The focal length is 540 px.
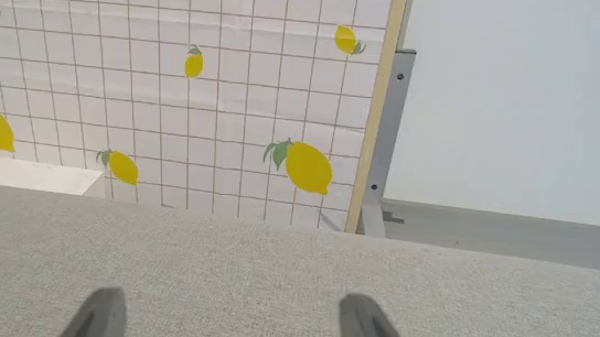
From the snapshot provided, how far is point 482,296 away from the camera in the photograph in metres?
0.39

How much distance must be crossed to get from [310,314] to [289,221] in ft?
2.08

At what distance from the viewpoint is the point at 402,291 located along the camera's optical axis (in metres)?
0.38

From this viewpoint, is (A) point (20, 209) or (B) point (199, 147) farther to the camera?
(B) point (199, 147)

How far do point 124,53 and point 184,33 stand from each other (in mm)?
109

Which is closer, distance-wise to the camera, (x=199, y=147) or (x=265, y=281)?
(x=265, y=281)

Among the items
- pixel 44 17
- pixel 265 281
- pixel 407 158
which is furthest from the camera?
pixel 407 158

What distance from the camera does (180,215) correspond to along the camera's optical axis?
45.1cm

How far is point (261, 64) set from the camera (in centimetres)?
89.0

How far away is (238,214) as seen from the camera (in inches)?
38.76

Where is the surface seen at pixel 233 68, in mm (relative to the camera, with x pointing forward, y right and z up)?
(896, -107, 157)

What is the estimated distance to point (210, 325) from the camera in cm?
31.8

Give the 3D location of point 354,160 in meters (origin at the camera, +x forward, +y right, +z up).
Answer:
(0.939, 0.088, 0.011)

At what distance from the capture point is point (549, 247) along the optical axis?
1150 millimetres

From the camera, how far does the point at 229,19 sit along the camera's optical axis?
0.87 m

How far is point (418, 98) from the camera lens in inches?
41.68

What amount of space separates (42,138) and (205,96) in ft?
1.07

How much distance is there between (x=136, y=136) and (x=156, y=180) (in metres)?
0.09

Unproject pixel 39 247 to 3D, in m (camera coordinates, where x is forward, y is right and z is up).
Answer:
(0.372, -0.189, -0.055)

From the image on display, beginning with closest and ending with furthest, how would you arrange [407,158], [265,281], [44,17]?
1. [265,281]
2. [44,17]
3. [407,158]

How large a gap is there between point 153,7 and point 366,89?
1.157 ft

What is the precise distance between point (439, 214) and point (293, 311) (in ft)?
2.80
